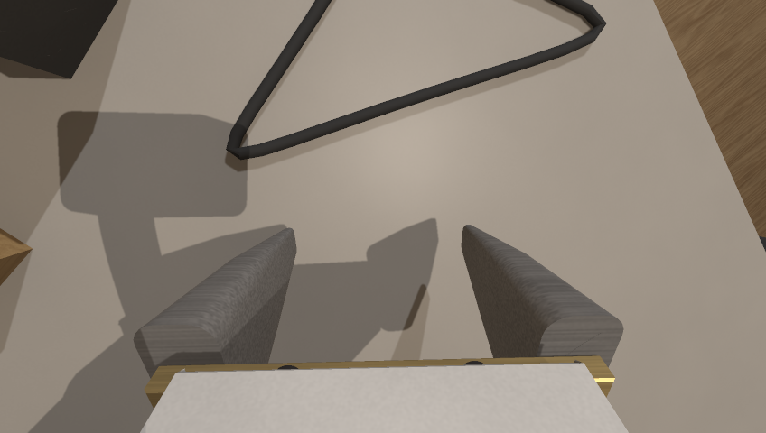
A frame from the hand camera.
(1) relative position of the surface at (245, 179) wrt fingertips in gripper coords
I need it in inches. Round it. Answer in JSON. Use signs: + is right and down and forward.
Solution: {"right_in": -2, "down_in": -1, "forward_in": 1}
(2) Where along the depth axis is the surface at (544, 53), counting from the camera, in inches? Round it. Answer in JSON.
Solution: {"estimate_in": 6}
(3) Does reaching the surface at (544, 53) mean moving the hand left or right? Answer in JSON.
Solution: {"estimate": "right"}
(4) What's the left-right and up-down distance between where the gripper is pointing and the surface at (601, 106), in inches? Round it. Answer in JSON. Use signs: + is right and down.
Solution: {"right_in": 4, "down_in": -2}
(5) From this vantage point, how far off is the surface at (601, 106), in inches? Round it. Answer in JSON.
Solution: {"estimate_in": 6}
